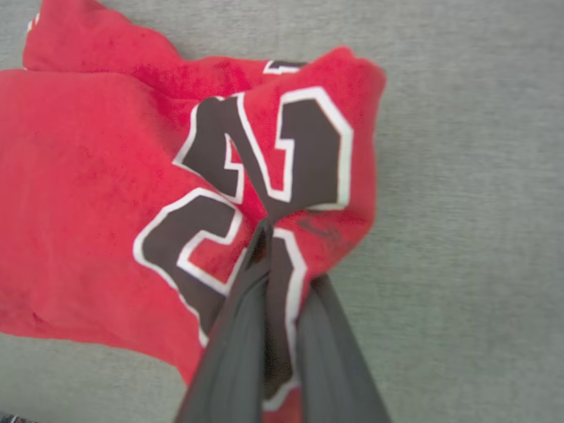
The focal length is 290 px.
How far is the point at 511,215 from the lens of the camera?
13.1 cm

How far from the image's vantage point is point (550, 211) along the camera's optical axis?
0.425ft

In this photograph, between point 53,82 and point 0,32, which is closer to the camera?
point 53,82

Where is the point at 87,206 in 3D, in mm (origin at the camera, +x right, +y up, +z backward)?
(-73, 2, -105)

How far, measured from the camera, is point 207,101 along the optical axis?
109mm

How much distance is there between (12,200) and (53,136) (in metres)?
0.034

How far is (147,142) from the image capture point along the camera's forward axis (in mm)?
104

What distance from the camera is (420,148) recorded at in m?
0.134

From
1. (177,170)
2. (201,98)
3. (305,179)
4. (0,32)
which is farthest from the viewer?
(0,32)

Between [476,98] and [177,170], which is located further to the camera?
[476,98]

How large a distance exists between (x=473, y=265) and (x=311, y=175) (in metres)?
0.110

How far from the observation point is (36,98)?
0.119 m

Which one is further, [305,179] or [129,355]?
[129,355]

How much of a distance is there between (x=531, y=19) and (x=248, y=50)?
13.4 cm

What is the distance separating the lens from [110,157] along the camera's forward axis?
4.18 inches

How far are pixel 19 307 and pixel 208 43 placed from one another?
0.556ft

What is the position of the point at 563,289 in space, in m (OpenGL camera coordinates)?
(0.132, -0.037, -0.131)

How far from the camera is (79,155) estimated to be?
10.9cm

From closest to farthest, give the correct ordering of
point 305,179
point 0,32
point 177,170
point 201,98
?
point 305,179
point 177,170
point 201,98
point 0,32

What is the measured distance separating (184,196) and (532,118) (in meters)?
0.155

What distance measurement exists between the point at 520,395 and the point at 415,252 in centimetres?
9.0

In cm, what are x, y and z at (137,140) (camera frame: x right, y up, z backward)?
(-5.4, 2.7, -10.5)

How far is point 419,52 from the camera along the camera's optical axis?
133 mm
